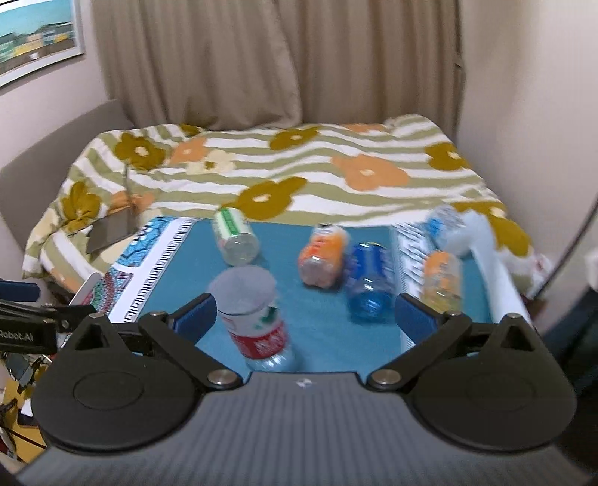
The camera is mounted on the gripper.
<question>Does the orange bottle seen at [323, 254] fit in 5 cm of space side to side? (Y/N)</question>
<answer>N</answer>
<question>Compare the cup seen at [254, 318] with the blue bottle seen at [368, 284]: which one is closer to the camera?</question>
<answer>the cup</answer>
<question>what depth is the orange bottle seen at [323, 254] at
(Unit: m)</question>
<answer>0.373 m</answer>
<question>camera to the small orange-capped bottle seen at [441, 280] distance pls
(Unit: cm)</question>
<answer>31.2 cm</answer>
